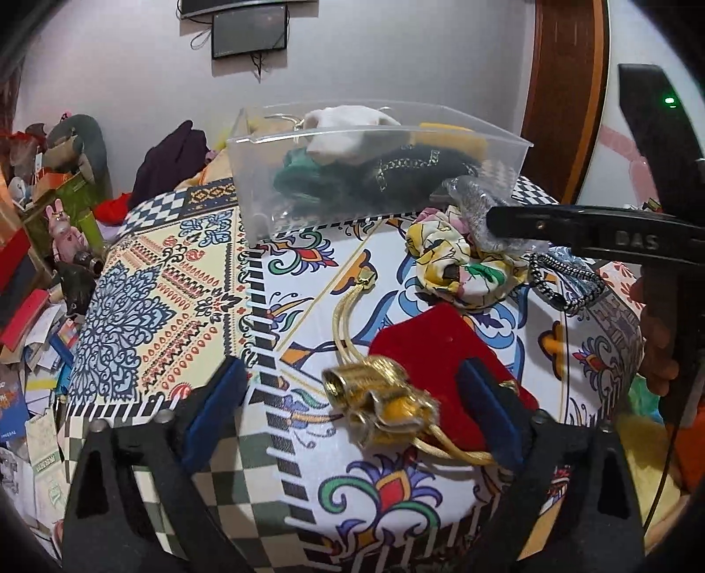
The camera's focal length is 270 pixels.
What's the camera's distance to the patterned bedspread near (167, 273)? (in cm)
About 16.1 cm.

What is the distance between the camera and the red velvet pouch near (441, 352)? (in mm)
I'd estimate 117 mm.

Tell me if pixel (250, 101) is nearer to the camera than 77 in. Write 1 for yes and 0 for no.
1

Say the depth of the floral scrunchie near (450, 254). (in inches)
Close to 5.6 in.

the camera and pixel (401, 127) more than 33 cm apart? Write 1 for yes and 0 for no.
0

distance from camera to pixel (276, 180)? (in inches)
It's 6.1 in away.

